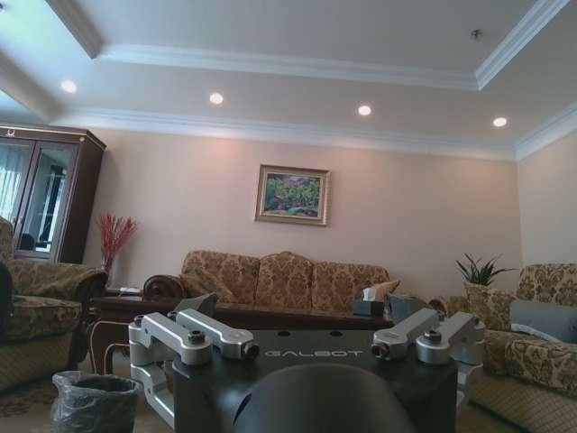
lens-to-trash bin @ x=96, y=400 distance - 3.3 ft.
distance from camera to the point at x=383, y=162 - 13.2 ft.
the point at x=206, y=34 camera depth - 9.5 ft.
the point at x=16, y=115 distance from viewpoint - 12.8 ft.
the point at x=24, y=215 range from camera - 11.1 ft.
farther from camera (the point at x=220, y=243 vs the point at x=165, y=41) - The point at x=220, y=243.
